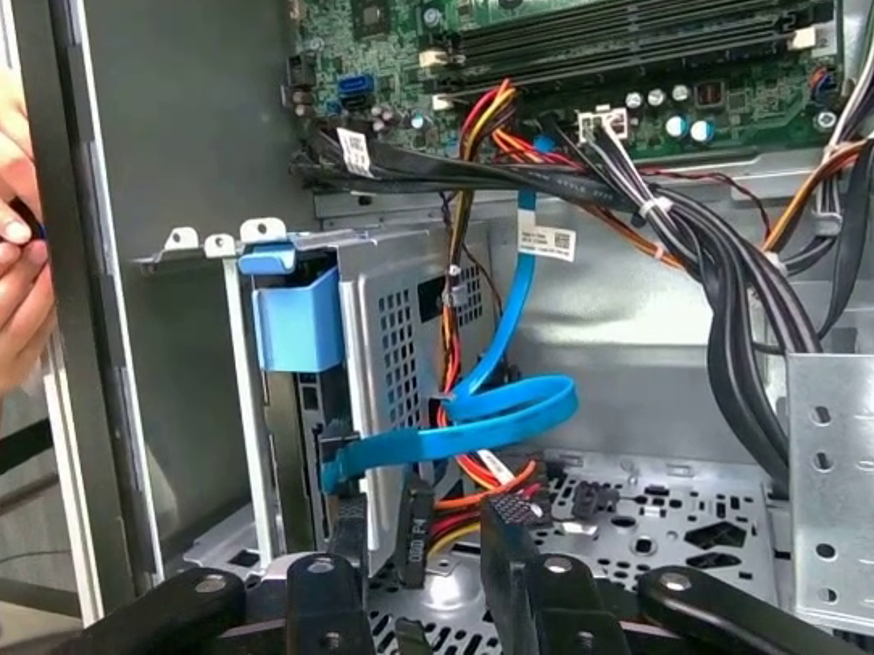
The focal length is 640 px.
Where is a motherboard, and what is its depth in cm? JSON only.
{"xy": [668, 5], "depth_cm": 25.5}
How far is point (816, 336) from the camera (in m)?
0.18
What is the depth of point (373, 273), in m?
0.21
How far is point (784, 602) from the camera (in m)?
0.20
